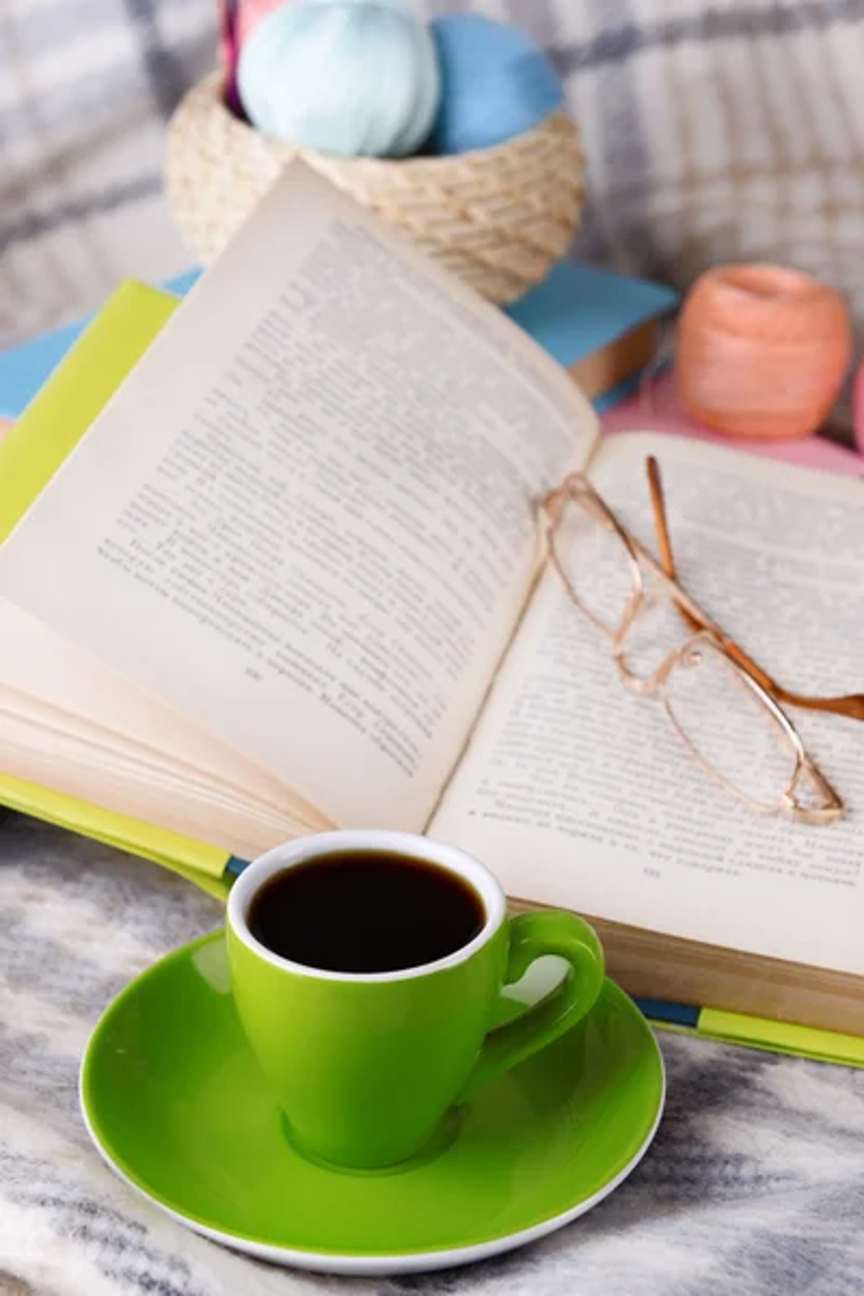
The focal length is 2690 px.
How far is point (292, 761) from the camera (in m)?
0.688
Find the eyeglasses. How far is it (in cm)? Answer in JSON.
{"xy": [694, 666], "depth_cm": 75.4}
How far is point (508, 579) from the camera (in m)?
0.778
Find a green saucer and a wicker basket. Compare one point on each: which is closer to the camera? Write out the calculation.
Green saucer: pixel (359, 1219), depth: about 60.9 cm
Wicker basket: pixel (411, 193), depth: about 86.2 cm
Comparison: 60.9 < 86.2
Closer: green saucer
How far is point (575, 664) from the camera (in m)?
0.749
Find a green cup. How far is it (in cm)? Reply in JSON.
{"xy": [405, 1018], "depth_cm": 60.1}
